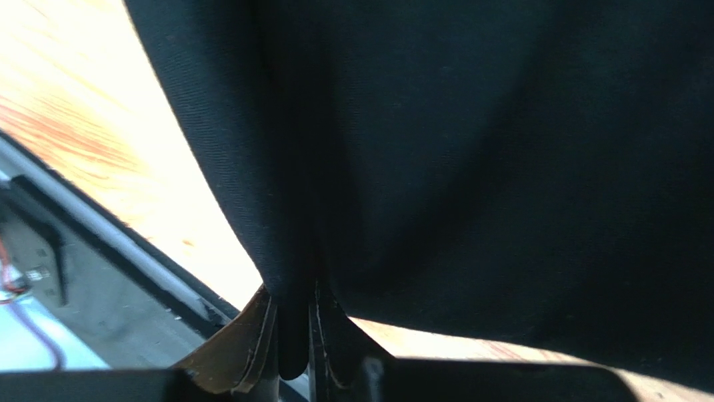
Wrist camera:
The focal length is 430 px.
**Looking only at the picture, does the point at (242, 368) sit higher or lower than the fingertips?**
lower

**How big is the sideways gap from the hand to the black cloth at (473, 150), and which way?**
0.045 m right

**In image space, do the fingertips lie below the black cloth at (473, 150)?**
yes

